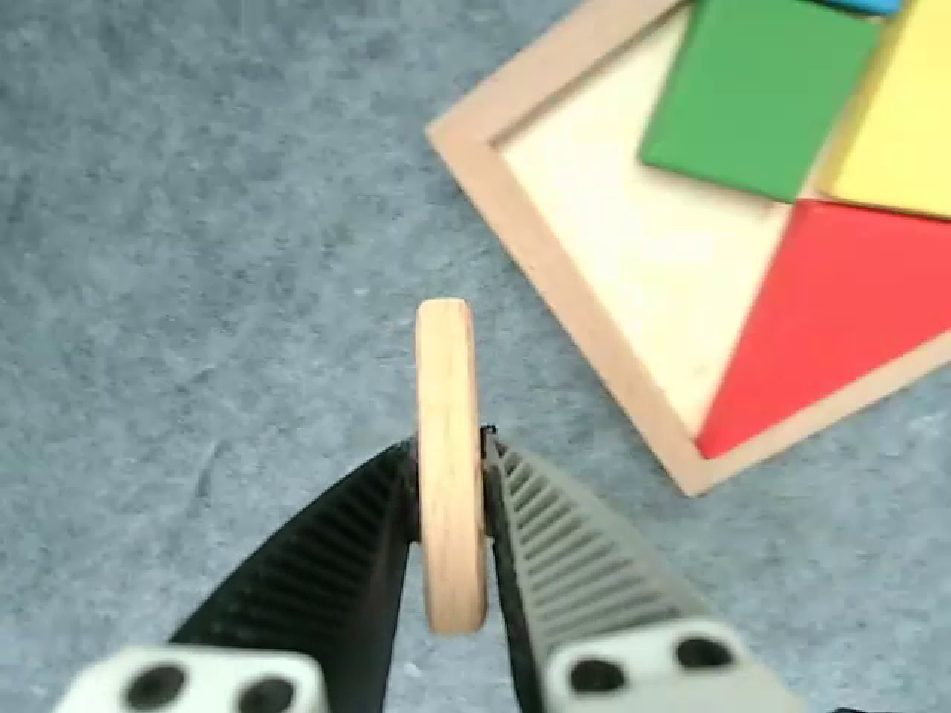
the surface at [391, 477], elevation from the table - 5.7 cm
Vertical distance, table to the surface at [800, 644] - 0.0 cm
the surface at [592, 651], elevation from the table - 10.1 cm
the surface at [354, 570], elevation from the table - 8.1 cm
